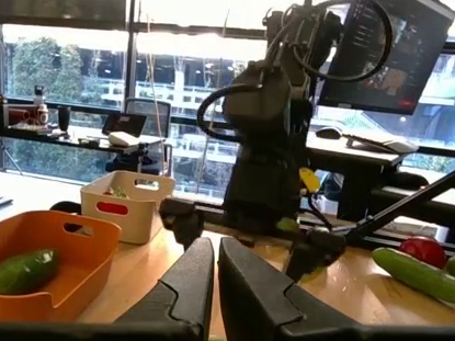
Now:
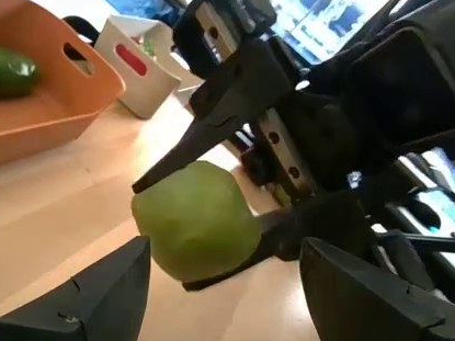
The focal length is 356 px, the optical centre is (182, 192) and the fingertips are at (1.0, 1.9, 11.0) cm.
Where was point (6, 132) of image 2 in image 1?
[62, 300]
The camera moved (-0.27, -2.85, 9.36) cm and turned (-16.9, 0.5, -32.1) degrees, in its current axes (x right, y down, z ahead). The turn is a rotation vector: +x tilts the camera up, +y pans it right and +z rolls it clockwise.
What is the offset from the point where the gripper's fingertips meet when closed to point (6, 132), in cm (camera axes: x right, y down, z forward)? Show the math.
Match in image 1: (62, 300)
Lens distortion: small
With the camera's turn undone = (62, 300) rotated by (16.9, -0.5, 32.1) degrees = (51, 118)
Parallax in x = 51 - 6 = 45 px
Pixels from centre = 51 - 182 = -131 px
Depth = (focal length * move right - pixels from centre * move ahead) / parallax = (356 * (-0.27) - (-131) * 9.36) / 45 = (-96.12 - (-1226.16)) / 45 = 1130.04 / 45 = 25.1 cm
Right of the camera: about -12.6 cm
Down from the camera: about -4.3 cm
Offset = (right, down, depth) - fingertips = (-12.6, -4.3, 25.1) - (1.0, 1.9, 11.0) = (-13.6, -6.2, 14.1) cm
Between the fingers? no
